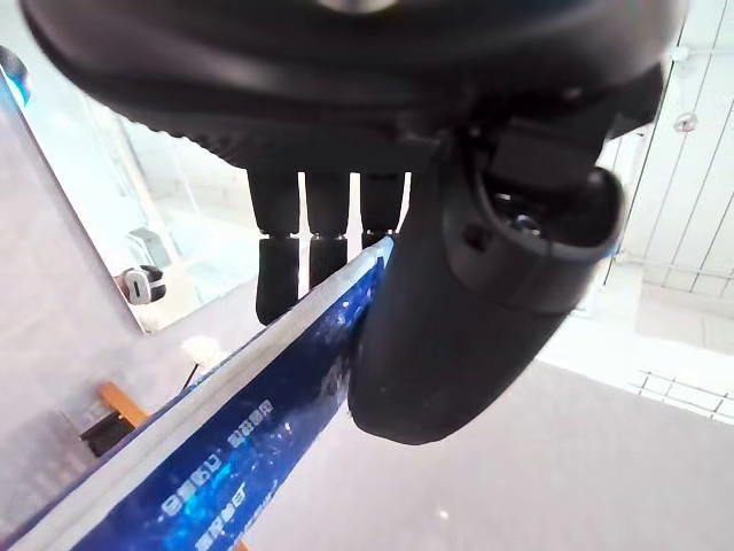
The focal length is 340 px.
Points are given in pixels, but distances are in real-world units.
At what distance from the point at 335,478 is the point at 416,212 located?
0.814 metres

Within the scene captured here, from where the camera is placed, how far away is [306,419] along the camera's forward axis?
8.2 cm

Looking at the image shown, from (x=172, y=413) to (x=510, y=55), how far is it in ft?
0.244

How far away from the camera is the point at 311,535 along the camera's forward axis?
687 millimetres

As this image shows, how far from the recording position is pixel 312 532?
0.691 meters

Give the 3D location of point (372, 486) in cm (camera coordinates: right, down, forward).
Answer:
(0.8, 48.3, 83.4)

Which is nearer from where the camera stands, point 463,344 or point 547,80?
point 547,80

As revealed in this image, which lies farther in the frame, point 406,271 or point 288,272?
point 288,272

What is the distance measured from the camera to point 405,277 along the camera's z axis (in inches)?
2.64

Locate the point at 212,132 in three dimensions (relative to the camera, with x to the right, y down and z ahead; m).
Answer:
(-0.026, -0.025, 0.056)

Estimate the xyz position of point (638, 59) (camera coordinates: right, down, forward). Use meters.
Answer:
(0.034, -0.029, 0.043)

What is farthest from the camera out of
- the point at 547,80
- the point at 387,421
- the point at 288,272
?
the point at 288,272

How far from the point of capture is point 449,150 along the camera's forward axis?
5.5 cm

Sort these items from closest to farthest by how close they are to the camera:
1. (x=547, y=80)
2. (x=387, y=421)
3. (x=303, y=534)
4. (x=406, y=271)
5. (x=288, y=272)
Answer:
(x=547, y=80), (x=406, y=271), (x=387, y=421), (x=288, y=272), (x=303, y=534)

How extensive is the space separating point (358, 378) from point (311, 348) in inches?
0.59

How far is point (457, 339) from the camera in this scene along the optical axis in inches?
2.60

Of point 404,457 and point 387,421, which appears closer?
point 387,421

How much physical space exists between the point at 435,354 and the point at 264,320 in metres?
0.082

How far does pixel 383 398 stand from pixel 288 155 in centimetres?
6.0

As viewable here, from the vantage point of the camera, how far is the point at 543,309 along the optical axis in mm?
58

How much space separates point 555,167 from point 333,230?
0.295 feet

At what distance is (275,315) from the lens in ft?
0.428

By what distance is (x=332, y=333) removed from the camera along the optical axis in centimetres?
8.8
